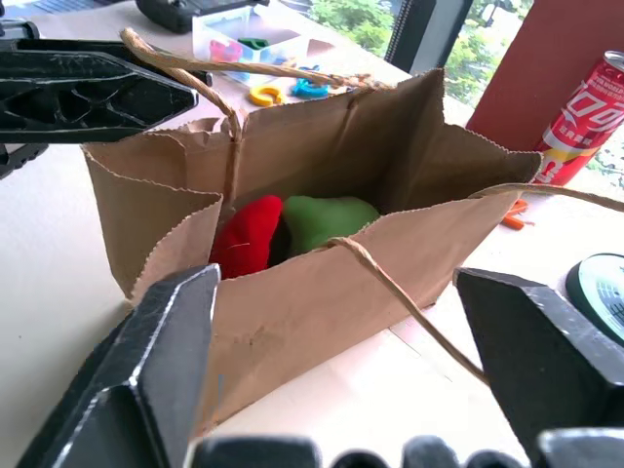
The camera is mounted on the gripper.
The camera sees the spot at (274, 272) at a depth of 0.15 metres.
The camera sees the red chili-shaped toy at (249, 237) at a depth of 0.23 metres.
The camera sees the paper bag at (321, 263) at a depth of 0.16 metres.
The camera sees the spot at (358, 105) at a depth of 0.25 metres.
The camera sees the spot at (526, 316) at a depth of 0.07 metres.
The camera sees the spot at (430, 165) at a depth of 0.28 metres.
